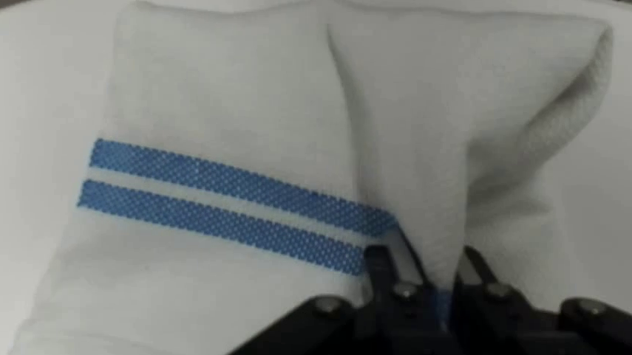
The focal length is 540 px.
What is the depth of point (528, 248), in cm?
16.7
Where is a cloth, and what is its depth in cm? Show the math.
Location: (242, 81)
Endpoints: (79, 194), (551, 225)
Apparent size = sqrt((551 - 79)^2 + (225 - 194)^2) = 473 px
Actual size ≈ 15.7 cm
Distance from the camera = focal length * actual size / apparent size = 540 * 15.7 / 473 = 17.9 cm
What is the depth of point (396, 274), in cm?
14.5
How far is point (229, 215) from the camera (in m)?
0.180
